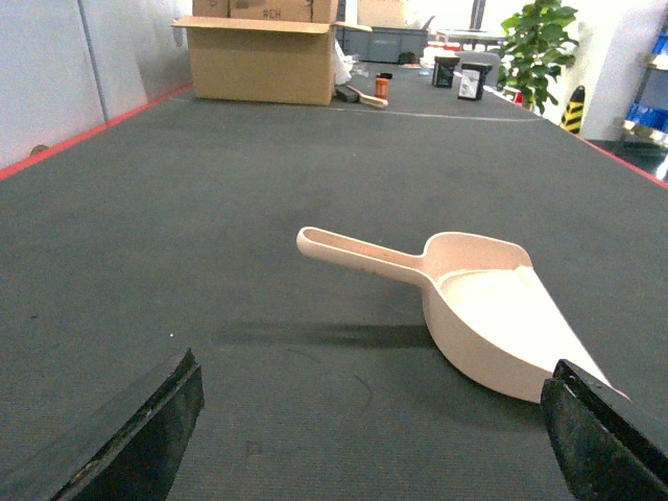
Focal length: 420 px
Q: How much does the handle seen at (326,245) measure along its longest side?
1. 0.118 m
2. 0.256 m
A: 1
